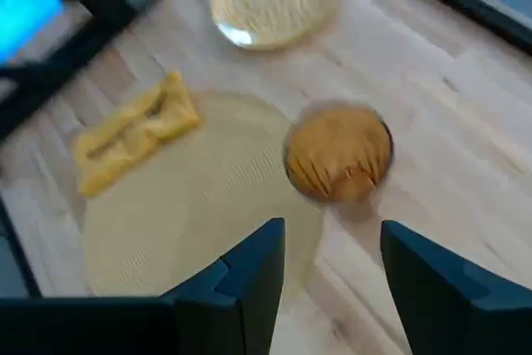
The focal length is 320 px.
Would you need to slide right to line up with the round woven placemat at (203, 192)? no
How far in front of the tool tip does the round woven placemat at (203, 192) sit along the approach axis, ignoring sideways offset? 0.322 meters
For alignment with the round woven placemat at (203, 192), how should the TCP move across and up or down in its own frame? 0.156 meters to the left; 0.123 meters down
